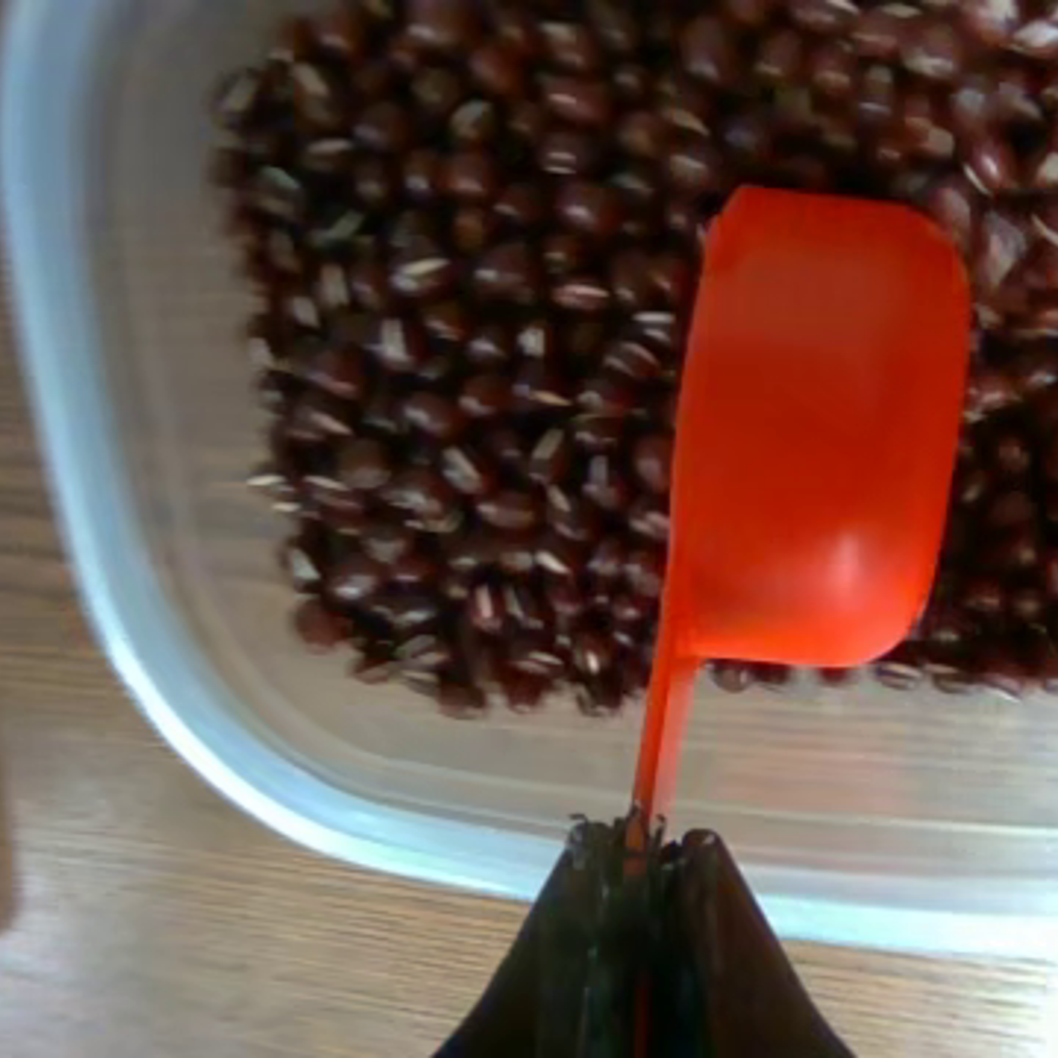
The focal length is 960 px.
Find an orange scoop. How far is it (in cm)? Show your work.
Pixel: (830, 327)
Edges: (670, 502), (941, 534)
Apparent size = sqrt((941 - 670)**2 + (534 - 502)**2) = 273 px
True size ~ 3.0 cm
Depth = focal length * true size / apparent size = 960 * 3.0 / 273 = 10.5 cm
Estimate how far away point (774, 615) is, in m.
0.102
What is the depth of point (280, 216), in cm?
11.9
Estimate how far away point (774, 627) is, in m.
0.102
